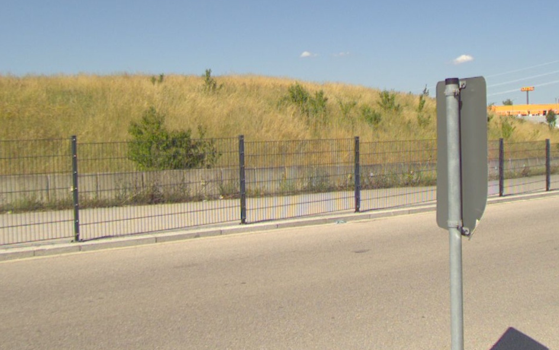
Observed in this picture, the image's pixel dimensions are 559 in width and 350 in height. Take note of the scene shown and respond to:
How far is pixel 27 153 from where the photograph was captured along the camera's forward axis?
16247 millimetres

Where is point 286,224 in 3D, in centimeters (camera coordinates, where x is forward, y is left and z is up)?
(925, -10, -74)

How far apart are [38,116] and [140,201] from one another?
6695mm

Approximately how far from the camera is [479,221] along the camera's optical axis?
10.1 m

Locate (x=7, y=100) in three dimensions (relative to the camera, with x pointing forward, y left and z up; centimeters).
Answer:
(2012, 934, 246)

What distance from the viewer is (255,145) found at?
2099cm

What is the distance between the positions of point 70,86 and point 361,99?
16494mm

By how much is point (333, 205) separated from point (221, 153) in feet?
25.8

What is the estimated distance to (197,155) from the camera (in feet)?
52.0

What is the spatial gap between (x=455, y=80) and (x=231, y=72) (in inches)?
1385

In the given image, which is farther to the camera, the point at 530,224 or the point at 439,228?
the point at 530,224

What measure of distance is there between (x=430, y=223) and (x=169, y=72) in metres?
23.6

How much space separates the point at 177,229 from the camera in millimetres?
8412

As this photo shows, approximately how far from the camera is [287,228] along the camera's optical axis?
899 cm

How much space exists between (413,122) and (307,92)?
253 inches

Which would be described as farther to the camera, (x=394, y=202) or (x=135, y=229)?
(x=394, y=202)

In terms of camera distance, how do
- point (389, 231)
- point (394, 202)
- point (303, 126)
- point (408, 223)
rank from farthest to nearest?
1. point (303, 126)
2. point (394, 202)
3. point (408, 223)
4. point (389, 231)

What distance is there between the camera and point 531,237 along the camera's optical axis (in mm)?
8633

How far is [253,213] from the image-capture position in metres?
10.9

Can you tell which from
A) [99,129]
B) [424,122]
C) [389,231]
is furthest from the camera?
[424,122]

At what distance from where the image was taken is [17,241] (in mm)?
8137

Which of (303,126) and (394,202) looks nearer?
(394,202)

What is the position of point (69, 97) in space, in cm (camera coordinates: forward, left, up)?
(2270, 816, 290)
